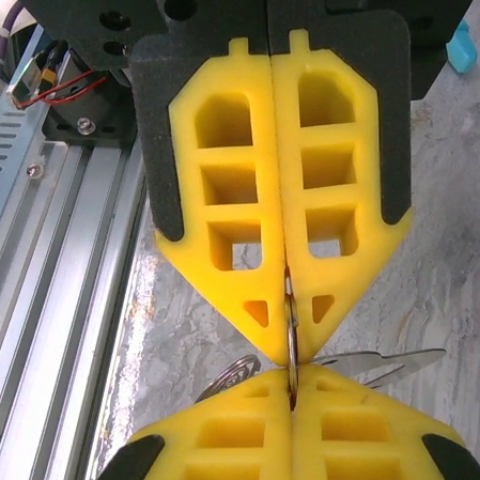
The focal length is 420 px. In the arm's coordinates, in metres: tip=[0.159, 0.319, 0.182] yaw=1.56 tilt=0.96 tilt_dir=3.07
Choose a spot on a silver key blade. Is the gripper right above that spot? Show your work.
Silver key blade: pixel (393, 362)
Where the gripper would land: (269, 436)
Gap right in the image ≈ 0.077 m
Gap up in the image ≈ 0.040 m
Image right, in the arm's axes = (cos(yaw), sin(yaw)) = (cos(1.56), sin(1.56)) = (0.011, 1.000)
Image up, in the arm's axes = (-sin(yaw), cos(yaw)) = (-1.000, 0.011)
Move = gap right * image right + gap up * image up = 0.077 * (0.011, 1.000) + 0.040 * (-1.000, 0.011) = (-0.039, 0.077) m
Goal = tip + move = (0.159, 0.319) + (-0.039, 0.077) = (0.120, 0.396) m
Length of the move = sqrt((-0.039)^2 + 0.077^2) = 0.086 m
Lined up (within 0.02 m)? 0.086 >= 0.02, so no
